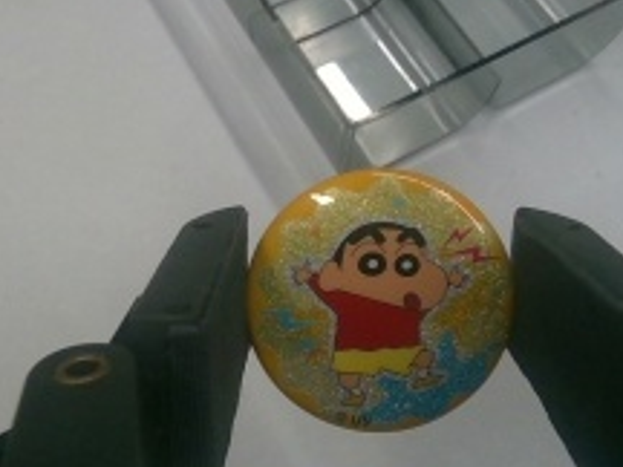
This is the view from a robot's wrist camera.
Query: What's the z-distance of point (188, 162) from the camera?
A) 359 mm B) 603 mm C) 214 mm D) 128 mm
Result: C
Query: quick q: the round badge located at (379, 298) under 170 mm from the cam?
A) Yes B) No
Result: A
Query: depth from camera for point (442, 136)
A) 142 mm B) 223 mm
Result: B
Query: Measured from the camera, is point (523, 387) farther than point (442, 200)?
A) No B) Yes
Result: B
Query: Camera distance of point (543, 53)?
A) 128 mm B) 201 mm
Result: B
